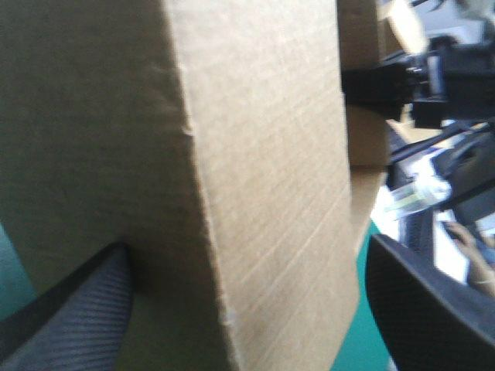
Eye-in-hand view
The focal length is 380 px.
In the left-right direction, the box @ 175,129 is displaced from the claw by 1.9 cm to the left.
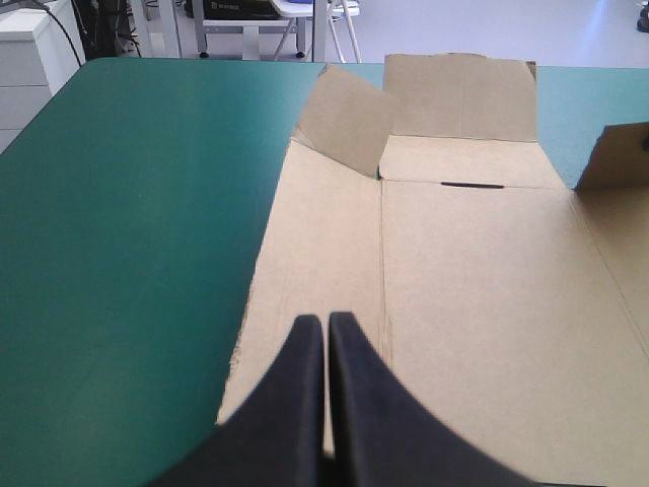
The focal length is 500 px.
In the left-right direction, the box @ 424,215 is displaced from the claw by 8.2 cm to the right.
